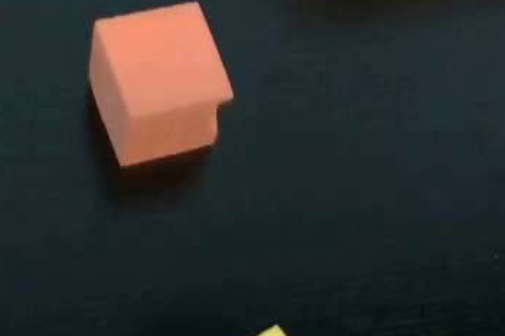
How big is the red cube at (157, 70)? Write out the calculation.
Real span ≈ 5.0 cm
Edge pixels: (143, 11), (177, 153)
Span in the image = √((177 − 143)² + (153 − 11)²) = 146 px
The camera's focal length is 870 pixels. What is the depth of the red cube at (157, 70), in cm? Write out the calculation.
Distance from the camera = focal length × real span / span in the image = 870 × 5.0 / 146 = 29.8 cm
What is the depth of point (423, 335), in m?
0.32
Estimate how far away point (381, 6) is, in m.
0.36
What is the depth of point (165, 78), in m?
0.29
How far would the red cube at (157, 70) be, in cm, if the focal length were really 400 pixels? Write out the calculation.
Distance from the camera = focal length × real span / span in the image = 400 × 5.0 / 146 = 13.7 cm
